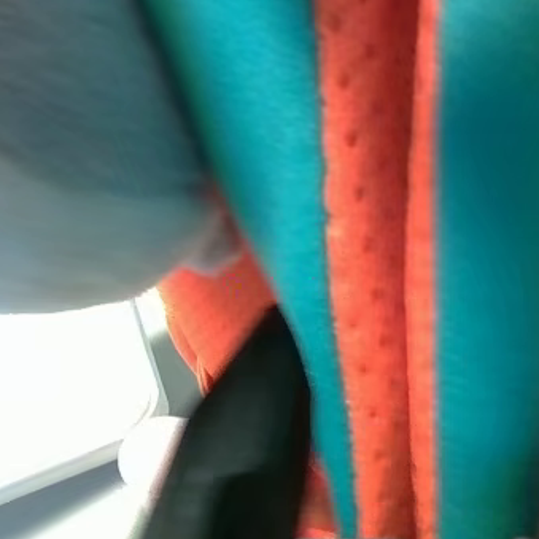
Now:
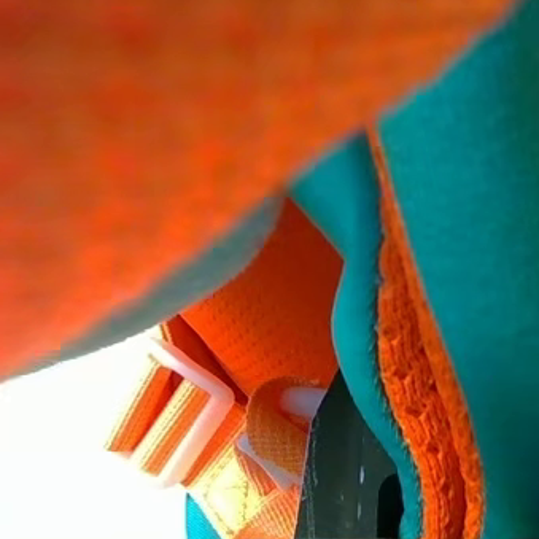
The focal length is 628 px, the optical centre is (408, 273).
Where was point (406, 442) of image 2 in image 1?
moved
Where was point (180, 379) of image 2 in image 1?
out of view
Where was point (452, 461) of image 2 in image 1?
moved
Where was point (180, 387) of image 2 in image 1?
out of view
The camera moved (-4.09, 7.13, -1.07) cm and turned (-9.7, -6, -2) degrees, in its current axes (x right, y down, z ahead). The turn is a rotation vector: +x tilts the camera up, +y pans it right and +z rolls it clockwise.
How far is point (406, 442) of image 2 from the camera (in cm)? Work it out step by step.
In image 1: it moved, so can't triangulate
Estimated depth ≈ 8.2 cm
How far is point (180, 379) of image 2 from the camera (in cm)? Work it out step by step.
In image 1: out of view, so can't triangulate
Estimated depth ≈ 14.6 cm
